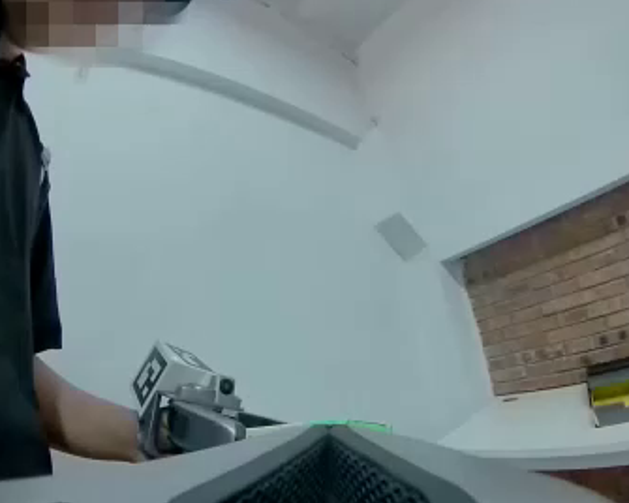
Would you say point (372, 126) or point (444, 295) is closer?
point (444, 295)

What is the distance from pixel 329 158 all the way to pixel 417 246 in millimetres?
574

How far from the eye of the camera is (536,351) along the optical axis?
0.93 meters

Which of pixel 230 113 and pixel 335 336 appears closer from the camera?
pixel 335 336

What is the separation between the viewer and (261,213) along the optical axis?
36.84 inches

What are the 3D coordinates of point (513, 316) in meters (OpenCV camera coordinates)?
(0.873, 0.265, 1.048)

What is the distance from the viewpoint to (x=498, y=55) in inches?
42.07

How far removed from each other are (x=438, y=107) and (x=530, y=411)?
1.43 metres

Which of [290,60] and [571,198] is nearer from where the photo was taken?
[571,198]

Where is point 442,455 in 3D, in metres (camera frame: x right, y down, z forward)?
(0.039, 0.062, 0.068)

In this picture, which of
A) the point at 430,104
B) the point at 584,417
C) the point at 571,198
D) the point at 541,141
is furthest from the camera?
the point at 430,104

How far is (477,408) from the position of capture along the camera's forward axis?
96.5 centimetres

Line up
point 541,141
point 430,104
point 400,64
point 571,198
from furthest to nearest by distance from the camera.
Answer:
point 400,64
point 430,104
point 541,141
point 571,198

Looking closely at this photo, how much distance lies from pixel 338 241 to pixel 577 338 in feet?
3.42

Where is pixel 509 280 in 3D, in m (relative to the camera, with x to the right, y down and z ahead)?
(0.868, 0.110, 1.092)

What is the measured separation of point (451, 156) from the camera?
1.24 metres

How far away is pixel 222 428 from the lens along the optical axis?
0.19 m

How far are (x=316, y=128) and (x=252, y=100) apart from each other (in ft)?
1.08

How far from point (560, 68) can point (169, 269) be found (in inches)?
62.89

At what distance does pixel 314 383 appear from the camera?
2.567ft

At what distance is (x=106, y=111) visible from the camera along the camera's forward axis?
739 millimetres

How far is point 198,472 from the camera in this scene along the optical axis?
0.06 meters

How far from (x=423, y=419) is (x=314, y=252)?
81.1 centimetres
